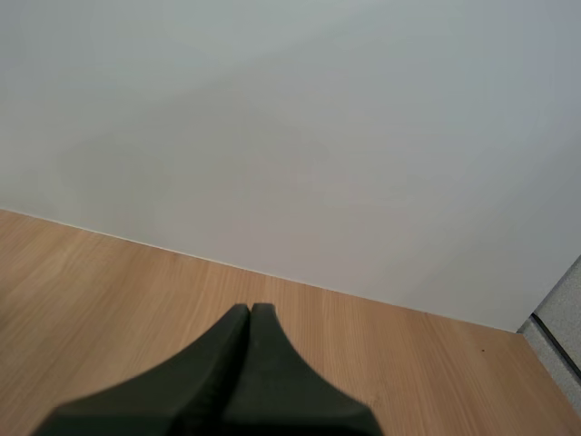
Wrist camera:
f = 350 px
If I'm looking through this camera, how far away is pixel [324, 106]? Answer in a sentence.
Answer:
From where the picture was taken, pixel [324, 106] is about 38.3 centimetres away.
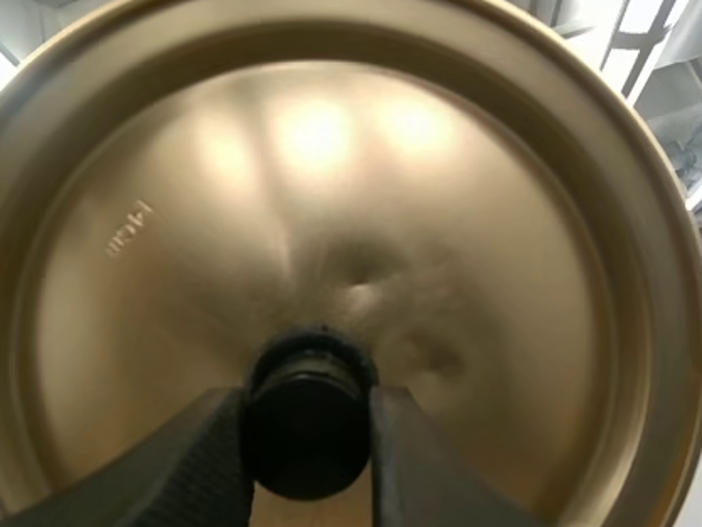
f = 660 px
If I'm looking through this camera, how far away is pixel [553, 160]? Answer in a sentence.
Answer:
From where the picture was taken, pixel [553, 160] is about 15.4 centimetres away.
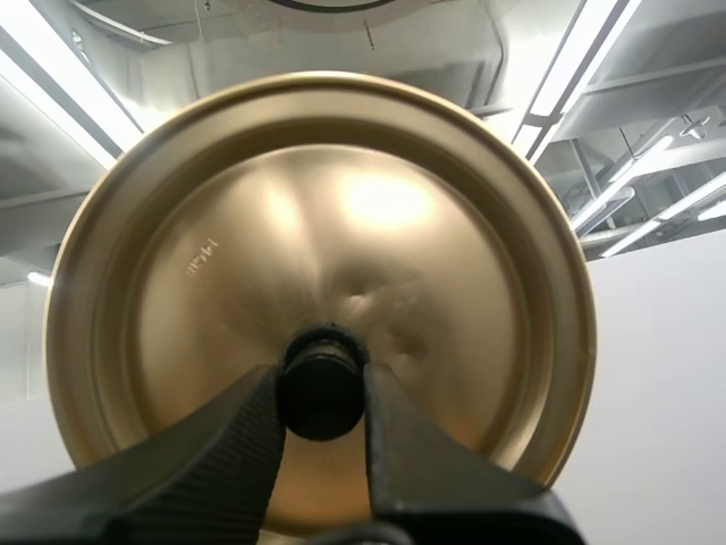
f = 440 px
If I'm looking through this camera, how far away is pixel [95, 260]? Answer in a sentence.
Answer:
From where the picture was taken, pixel [95, 260] is about 14.6 centimetres away.
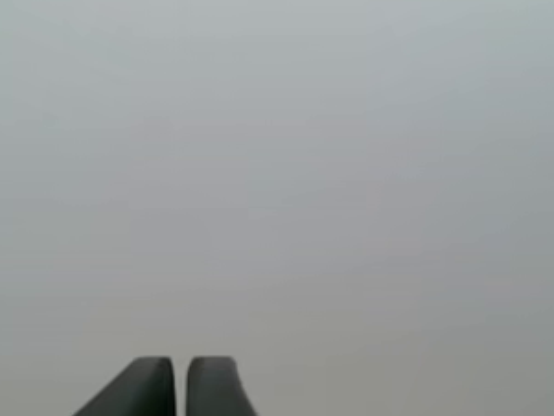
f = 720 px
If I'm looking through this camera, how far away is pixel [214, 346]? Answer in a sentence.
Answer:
From where the picture was taken, pixel [214, 346] is about 45.2 centimetres away.
